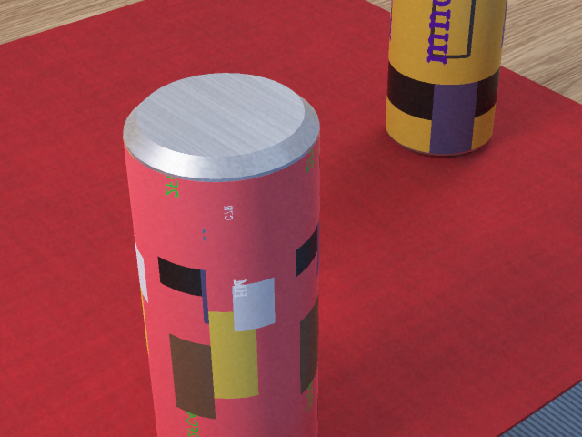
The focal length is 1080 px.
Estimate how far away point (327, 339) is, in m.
0.415
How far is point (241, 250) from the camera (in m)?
0.284
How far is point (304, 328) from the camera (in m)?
0.314
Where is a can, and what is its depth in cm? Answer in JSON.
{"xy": [228, 254], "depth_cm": 28.4}
